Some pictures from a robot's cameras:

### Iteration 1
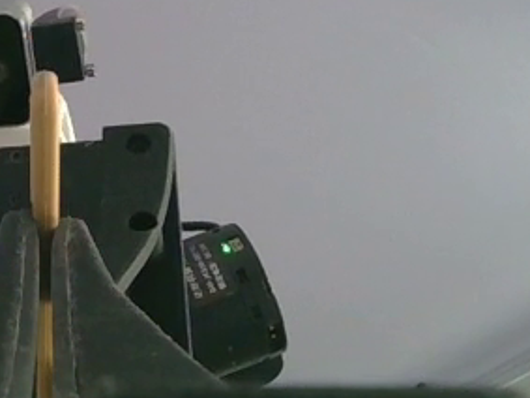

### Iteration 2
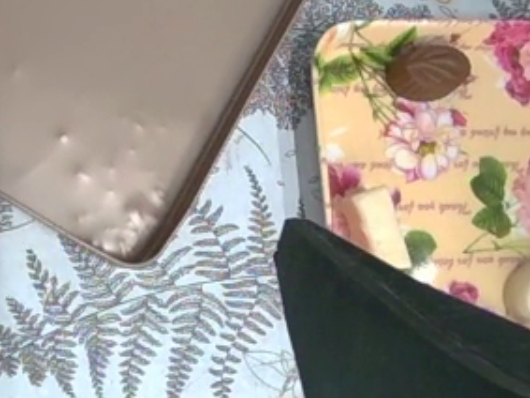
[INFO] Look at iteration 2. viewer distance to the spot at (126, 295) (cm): 33.7
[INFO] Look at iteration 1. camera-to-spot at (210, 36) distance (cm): 69.7
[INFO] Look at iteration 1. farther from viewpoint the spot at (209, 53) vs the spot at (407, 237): spot at (407, 237)
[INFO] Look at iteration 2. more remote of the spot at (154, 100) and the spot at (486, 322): spot at (154, 100)
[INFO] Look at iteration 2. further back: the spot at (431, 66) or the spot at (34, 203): spot at (431, 66)
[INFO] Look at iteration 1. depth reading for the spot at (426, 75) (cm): 76.2
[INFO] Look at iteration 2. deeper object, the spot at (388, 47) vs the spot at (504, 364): spot at (388, 47)
